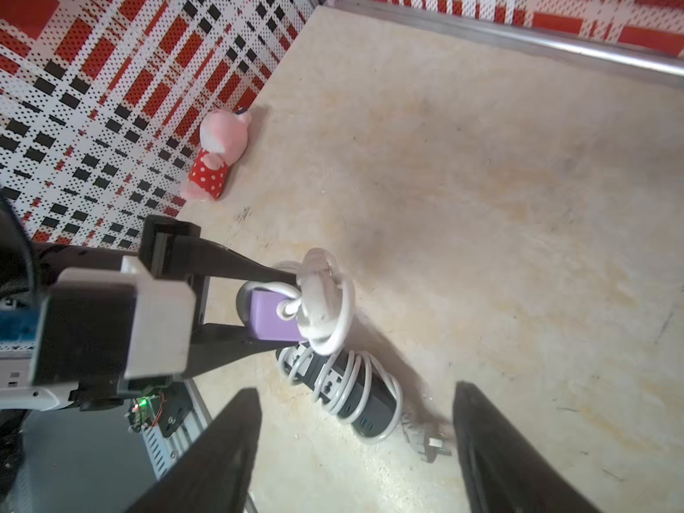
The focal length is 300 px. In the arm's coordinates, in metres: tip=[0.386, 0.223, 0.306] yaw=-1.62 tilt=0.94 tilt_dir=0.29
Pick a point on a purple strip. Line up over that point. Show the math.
Purple strip: pixel (270, 319)
Where the gripper would land: (458, 389)
Offset right in the image ≈ -0.094 m
Offset up in the image ≈ 0.044 m
Image right, in the arm's axes = (cos(yaw), sin(yaw)) = (cos(-1.62), sin(-1.62)) = (-0.049, -0.999)
Image up, in the arm's axes = (-sin(yaw), cos(yaw)) = (0.999, -0.049)
Move = offset right × image right + offset up × image up = -0.094 × (-0.049, -0.999) + 0.044 × (0.999, -0.049) = (0.049, 0.092) m
Goal = tip + move = (0.386, 0.223) + (0.049, 0.092) = (0.435, 0.315) m
Distance to move = √(0.049² + 0.092²) = 0.104 m
Already lined up (within 0.02 m)? 0.104 ≥ 0.02, so no
